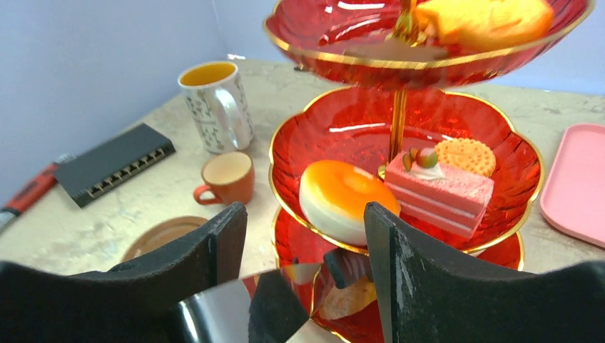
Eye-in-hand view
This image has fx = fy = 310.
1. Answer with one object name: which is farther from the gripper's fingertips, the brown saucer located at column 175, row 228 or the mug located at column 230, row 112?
mug
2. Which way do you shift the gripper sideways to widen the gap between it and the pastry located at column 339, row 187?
left
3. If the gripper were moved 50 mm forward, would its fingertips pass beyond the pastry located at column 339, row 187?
Yes.
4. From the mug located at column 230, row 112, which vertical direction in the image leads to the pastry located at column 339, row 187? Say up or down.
down
